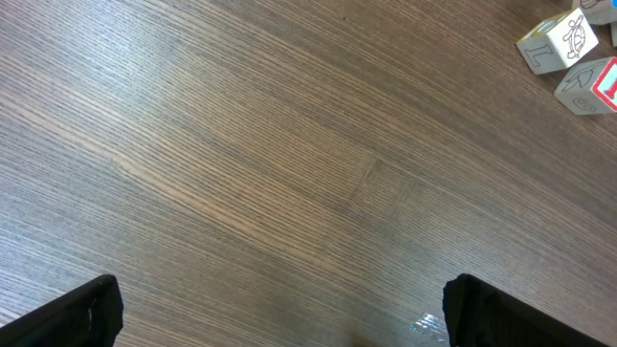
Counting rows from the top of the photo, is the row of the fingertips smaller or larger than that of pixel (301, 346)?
Smaller.
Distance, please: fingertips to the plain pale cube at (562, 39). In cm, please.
26.9 cm.
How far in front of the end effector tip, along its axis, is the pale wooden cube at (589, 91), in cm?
17.7 cm.
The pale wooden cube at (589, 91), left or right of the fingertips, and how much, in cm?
Right 22.0 cm.
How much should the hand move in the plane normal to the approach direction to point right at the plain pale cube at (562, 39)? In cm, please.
Right 19.1 cm, up 5.3 cm.
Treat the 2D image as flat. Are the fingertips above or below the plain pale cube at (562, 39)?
Below.
